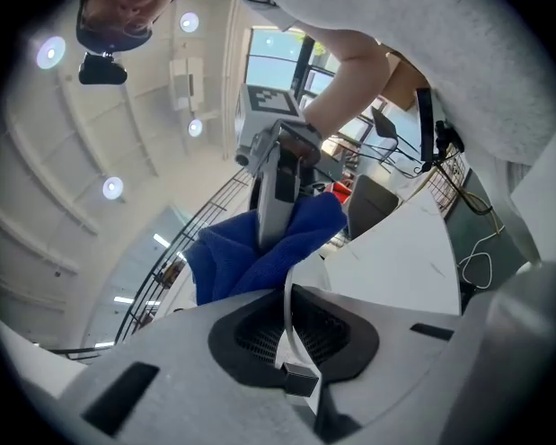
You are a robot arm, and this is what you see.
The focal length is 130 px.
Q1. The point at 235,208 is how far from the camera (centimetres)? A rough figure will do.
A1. I'd estimate 386 cm.

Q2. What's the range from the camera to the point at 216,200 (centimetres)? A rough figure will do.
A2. I'd estimate 431 cm.

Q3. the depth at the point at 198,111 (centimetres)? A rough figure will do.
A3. Somewhere near 369 cm.

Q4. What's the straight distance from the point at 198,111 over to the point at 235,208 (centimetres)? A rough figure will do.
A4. Around 389 cm, point to point.

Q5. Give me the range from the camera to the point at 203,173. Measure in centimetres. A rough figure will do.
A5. 480 cm or so.

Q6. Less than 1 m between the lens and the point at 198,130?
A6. No.

